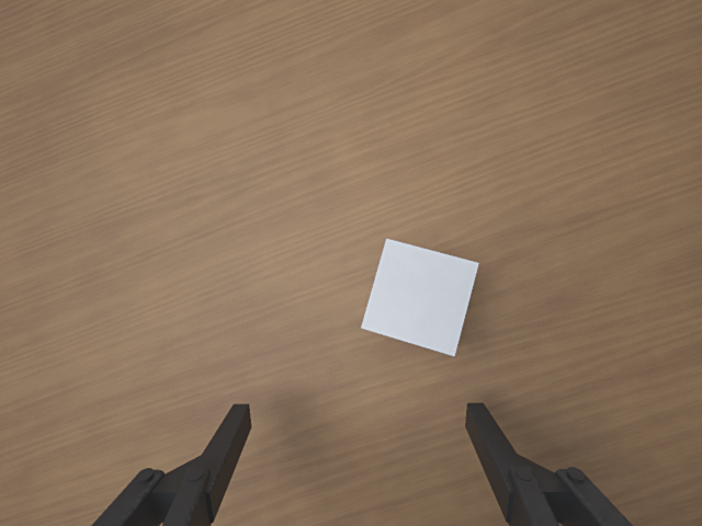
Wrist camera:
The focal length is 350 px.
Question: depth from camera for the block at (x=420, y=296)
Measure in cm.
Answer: 13.0 cm.

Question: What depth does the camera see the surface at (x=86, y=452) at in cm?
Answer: 17.3 cm.

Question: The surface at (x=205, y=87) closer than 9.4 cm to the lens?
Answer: Nope.

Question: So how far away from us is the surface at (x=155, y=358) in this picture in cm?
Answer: 17.5 cm.

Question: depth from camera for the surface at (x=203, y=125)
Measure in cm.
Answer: 18.7 cm.

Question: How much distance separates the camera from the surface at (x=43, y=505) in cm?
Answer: 17.2 cm.

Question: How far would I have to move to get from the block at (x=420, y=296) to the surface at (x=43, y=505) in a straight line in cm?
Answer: 21.2 cm.

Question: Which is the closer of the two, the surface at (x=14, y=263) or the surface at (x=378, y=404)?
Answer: The surface at (x=378, y=404).

